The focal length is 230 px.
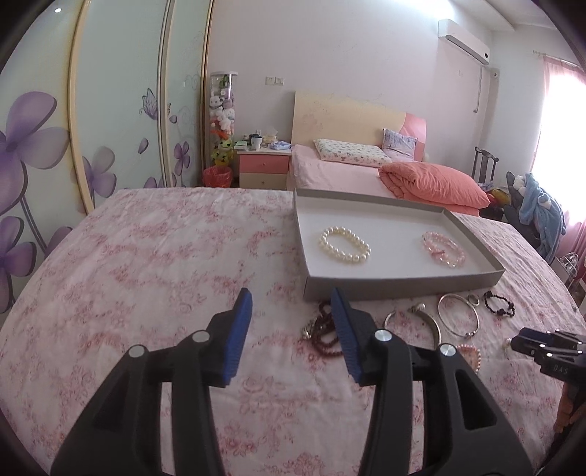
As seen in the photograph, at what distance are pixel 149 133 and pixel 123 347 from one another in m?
1.333

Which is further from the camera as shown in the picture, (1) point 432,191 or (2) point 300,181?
(2) point 300,181

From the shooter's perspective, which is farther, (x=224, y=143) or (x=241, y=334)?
(x=224, y=143)

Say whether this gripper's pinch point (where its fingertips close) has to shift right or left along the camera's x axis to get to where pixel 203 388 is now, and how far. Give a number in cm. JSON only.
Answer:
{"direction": "left", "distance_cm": 2.6}

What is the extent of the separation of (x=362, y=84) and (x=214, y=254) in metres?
2.320

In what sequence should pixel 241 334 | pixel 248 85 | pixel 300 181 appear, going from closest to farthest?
pixel 241 334 → pixel 300 181 → pixel 248 85

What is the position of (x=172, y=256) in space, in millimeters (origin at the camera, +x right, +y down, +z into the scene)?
(-147, 22, 250)

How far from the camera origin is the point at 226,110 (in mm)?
1704

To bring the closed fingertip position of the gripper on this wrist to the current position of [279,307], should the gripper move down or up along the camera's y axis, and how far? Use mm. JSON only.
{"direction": "down", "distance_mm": 31}

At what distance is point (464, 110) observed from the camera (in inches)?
73.46

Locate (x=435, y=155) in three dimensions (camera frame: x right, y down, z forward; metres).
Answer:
(1.760, -1.032, 2.222)

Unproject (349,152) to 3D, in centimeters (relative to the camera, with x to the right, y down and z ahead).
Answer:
(48.1, -72.3, 173.7)

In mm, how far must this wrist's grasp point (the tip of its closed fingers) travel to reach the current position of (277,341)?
72

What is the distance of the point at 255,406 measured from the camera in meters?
0.128

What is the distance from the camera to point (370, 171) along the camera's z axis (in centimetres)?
166.9

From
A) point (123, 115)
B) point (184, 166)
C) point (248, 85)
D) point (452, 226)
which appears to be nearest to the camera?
point (452, 226)

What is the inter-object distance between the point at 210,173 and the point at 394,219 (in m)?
1.812

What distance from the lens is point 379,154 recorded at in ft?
5.967

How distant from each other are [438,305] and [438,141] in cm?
280.0

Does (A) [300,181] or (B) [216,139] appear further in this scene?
(B) [216,139]

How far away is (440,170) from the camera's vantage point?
3.844 feet

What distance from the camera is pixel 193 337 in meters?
0.073

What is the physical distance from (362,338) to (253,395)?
0.112 metres

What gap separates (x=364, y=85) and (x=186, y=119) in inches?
66.98

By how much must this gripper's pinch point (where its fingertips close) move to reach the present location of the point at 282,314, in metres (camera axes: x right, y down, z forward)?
(-0.008, 0.036, 0.073)

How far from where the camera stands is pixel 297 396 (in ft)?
0.453

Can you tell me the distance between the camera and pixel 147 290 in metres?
0.200
